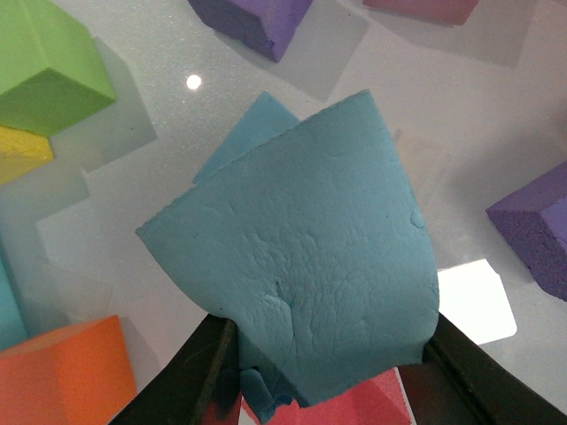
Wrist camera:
Input: To grasp the top blue block seen at (x=301, y=266), what opening width is needed?
[a] 49 millimeters
[b] 24 millimeters
Output: a
Input: The top blue block seen at (x=301, y=266) — depth?
[a] 581 millimeters
[b] 78 millimeters
[c] 153 millimeters
[d] 298 millimeters
Output: b
